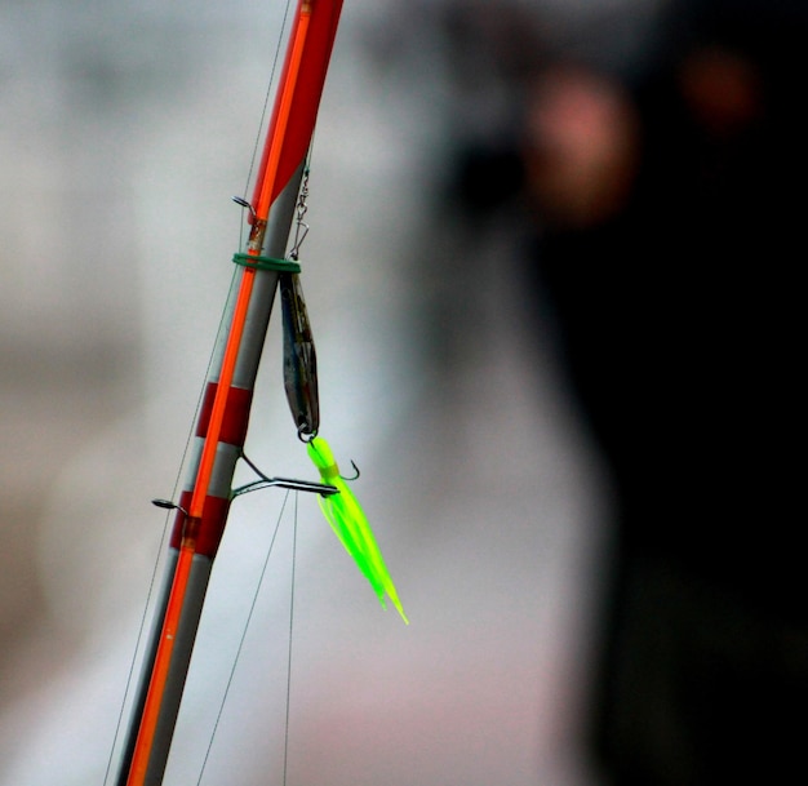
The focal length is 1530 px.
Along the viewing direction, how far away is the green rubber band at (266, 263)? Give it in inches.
about 23.3 inches
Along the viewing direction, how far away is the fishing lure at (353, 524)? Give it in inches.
about 23.9 inches
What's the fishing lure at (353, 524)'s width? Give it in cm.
about 1.3 centimeters
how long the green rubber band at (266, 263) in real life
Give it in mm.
about 26 millimeters
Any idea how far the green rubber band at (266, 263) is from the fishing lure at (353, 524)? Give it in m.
about 0.108 meters
